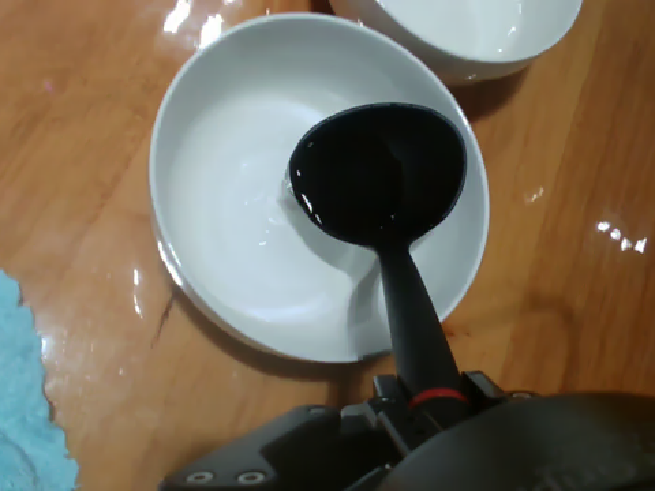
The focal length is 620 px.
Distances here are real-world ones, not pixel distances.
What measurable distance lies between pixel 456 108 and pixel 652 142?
0.257m

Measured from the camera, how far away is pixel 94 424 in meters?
0.319

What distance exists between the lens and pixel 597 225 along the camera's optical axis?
18.71 inches

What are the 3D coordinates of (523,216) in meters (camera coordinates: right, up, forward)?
(0.142, 0.021, 0.449)

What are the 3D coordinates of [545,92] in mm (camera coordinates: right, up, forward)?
(166, 117, 475)

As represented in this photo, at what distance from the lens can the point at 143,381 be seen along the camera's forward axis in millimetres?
331

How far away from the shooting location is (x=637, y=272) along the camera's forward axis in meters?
0.484

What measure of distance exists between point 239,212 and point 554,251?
241mm

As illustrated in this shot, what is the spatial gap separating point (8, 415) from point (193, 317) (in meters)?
0.101

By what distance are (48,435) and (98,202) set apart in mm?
123

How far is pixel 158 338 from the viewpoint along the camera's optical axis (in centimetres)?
33.7

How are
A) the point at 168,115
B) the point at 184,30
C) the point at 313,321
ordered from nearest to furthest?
the point at 168,115
the point at 313,321
the point at 184,30

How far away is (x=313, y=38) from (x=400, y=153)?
0.097 meters

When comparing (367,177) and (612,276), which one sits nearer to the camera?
(367,177)

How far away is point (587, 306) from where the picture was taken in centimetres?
46.0

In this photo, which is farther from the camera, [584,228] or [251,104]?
[584,228]

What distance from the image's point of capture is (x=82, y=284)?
0.327 metres

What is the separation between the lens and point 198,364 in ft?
1.128

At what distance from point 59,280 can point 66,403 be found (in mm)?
63

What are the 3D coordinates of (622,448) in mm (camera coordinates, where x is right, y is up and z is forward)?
(45, -31, 95)

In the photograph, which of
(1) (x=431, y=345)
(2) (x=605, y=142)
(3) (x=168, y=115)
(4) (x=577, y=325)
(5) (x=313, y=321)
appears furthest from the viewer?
(2) (x=605, y=142)

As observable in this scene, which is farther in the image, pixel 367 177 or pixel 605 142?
pixel 605 142

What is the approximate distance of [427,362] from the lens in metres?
0.177
